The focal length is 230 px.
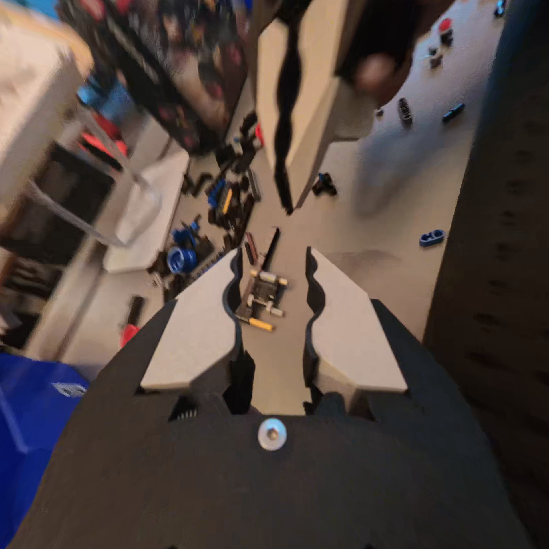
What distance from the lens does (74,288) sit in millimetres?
473

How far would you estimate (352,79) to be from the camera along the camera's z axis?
115mm

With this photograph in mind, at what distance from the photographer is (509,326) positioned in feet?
0.39

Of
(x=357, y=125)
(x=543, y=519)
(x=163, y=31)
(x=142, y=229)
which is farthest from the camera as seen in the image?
(x=142, y=229)

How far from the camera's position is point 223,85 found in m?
0.36

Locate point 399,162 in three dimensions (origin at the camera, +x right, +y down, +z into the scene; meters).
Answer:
(0.111, -0.099, 0.205)

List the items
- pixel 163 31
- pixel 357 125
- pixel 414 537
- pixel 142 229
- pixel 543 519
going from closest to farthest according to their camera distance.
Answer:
1. pixel 414 537
2. pixel 543 519
3. pixel 357 125
4. pixel 163 31
5. pixel 142 229

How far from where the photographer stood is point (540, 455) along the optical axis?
0.326ft

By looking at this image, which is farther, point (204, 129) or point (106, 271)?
point (106, 271)

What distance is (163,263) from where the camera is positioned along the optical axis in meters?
0.32

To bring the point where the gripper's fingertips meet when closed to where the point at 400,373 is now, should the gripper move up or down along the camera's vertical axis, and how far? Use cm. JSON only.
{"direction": "down", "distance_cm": 4.4}

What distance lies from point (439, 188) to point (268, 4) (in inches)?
6.52

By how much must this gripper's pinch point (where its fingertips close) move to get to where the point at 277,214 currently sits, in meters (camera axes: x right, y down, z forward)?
(0.003, -0.052, 0.107)

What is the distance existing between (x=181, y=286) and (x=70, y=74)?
0.30 metres

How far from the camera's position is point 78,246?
1.21 meters

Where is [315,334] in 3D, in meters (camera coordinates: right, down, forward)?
(0.014, 0.020, 0.077)

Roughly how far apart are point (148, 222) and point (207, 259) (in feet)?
0.62

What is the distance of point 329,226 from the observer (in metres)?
0.22

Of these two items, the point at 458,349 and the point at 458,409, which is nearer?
the point at 458,409

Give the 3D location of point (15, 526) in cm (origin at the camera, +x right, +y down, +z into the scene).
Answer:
(-33.6, 32.6, 29.8)

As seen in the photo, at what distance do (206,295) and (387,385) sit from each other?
7.0 centimetres

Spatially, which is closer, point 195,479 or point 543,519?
point 195,479

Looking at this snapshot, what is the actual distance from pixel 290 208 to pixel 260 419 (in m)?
0.13

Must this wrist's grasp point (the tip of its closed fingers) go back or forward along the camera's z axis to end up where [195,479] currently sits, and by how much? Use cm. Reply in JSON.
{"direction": "back", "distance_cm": 10.9}

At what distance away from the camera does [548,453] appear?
9.9cm

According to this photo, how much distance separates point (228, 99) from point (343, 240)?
1.063 ft

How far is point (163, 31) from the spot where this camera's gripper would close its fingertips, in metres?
0.33
